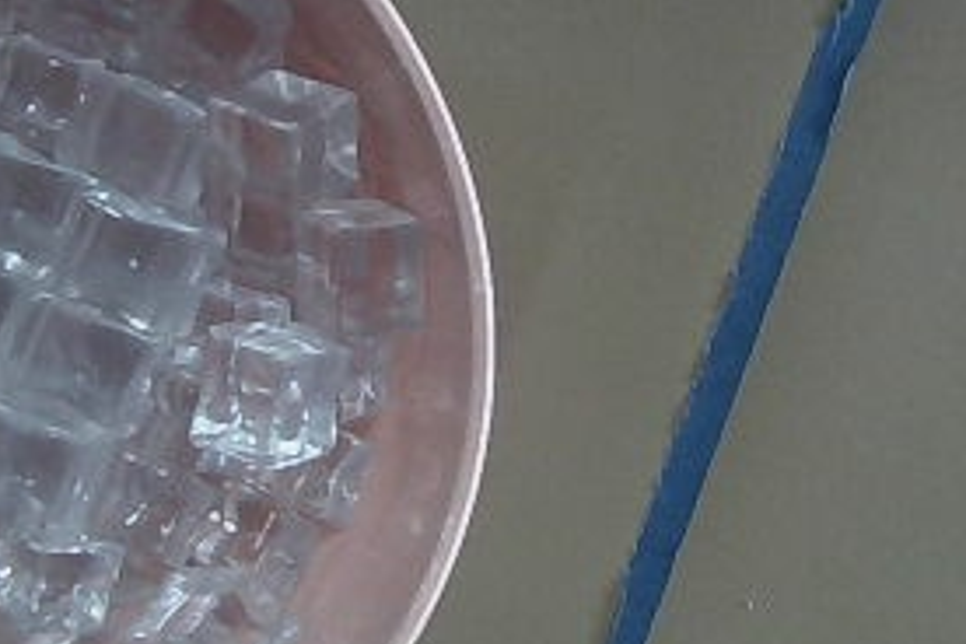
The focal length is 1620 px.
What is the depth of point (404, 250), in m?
0.319
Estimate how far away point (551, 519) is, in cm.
37.0
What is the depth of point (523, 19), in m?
0.360
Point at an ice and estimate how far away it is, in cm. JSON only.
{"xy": [271, 372], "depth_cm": 31.8}
